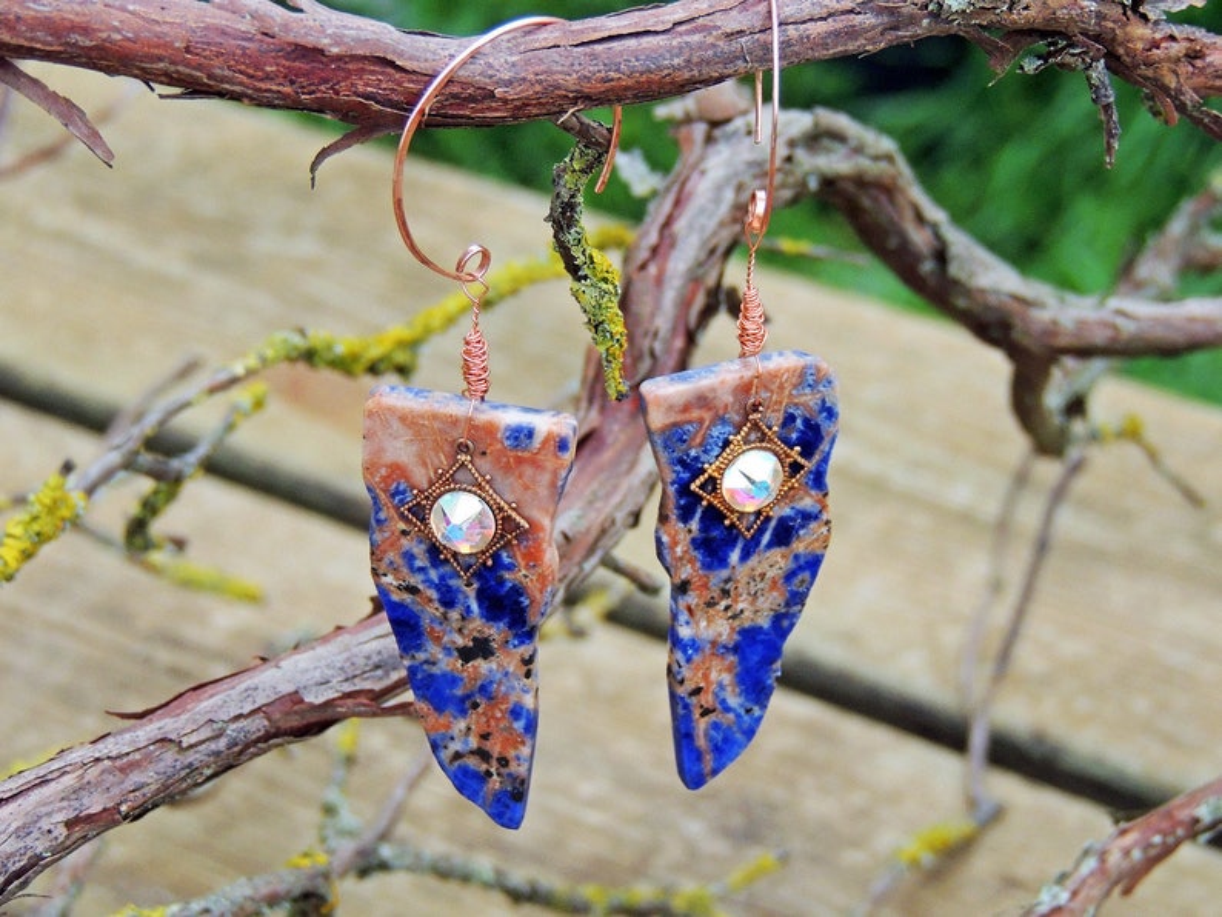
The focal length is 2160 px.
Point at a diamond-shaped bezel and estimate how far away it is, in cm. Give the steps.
Location: (733, 451)
Opposite edges: (722, 514), (776, 428)
Apparent span = √((776 - 722)² + (514 - 428)²) = 102 px
True span ≈ 1.0 cm
Distance from the camera = focal length · true span / apparent span = 2160 · 1.0 / 102 = 21.2 cm
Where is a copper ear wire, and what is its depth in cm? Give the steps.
Location: (474, 250)
Opposite edges: (468, 419), (484, 34)
Apparent span = √((484 - 468)² + (419 - 34)²) = 385 px
True span ≈ 3.9 cm
Distance from the camera = focal length · true span / apparent span = 2160 · 3.9 / 385 = 21.9 cm
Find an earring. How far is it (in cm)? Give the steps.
Location: (468, 540)
Opposite edges: (444, 73), (499, 823)
Apparent span = √((499 - 444)² + (823 - 73)²) = 752 px
True span ≈ 7.6 cm
Distance from the camera = focal length · true span / apparent span = 2160 · 7.6 / 752 = 21.8 cm
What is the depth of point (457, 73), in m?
0.195
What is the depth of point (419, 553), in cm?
21.7
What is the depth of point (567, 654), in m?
0.331
